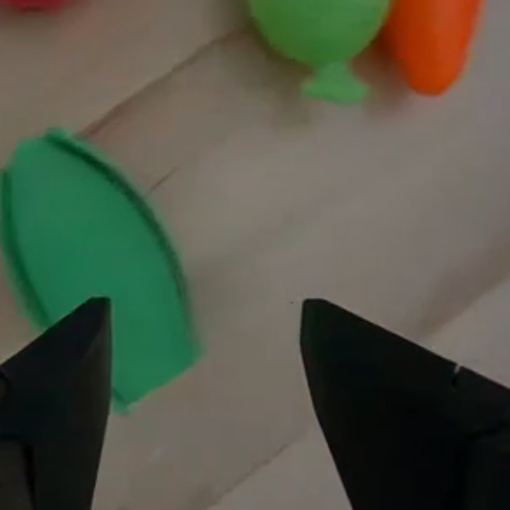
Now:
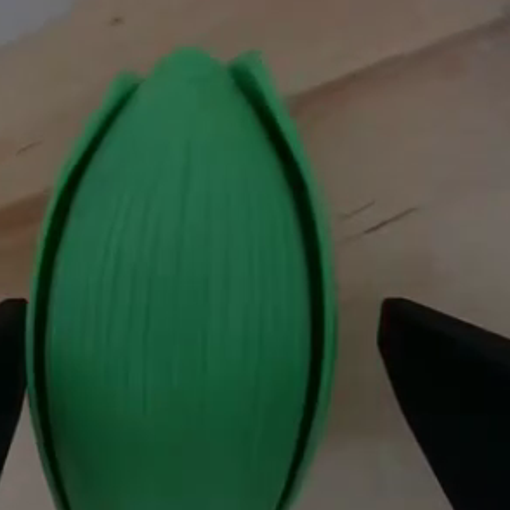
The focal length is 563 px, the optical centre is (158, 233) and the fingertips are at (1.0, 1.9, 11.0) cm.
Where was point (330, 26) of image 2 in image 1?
[99, 82]
